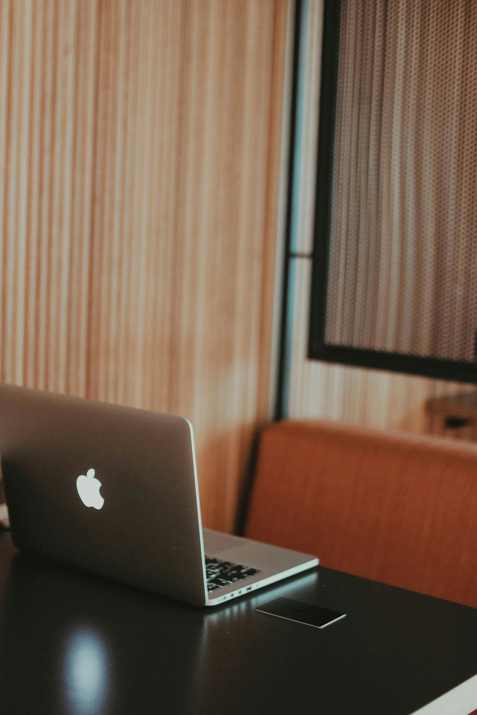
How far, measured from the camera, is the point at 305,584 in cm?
139

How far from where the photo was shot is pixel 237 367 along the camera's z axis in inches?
93.7

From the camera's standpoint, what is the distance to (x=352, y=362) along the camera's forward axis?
2.22 meters

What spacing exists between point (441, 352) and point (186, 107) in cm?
90

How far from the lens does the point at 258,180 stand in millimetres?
2375

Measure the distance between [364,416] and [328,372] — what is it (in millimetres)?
164

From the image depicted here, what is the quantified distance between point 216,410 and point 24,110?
3.07 ft

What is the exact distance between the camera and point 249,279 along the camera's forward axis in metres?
2.39

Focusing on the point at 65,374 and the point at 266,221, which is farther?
the point at 266,221

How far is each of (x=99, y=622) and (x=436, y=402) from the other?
145cm

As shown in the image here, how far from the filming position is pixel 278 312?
2.46 m

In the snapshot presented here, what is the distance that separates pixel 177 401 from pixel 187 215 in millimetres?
490

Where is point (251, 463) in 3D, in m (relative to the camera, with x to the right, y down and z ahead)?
(0.04, 0.31, 2.43)

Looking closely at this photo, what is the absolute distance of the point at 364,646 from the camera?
1142 millimetres

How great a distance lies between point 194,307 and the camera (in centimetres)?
225

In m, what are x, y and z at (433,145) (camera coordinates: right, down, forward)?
(0.47, -0.51, 2.03)

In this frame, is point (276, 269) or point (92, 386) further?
point (276, 269)

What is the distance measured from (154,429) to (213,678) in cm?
34

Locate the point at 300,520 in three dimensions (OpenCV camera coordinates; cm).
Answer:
(16, 42, 219)

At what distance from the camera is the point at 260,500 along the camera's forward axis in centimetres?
229

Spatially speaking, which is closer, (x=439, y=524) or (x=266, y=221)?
(x=439, y=524)
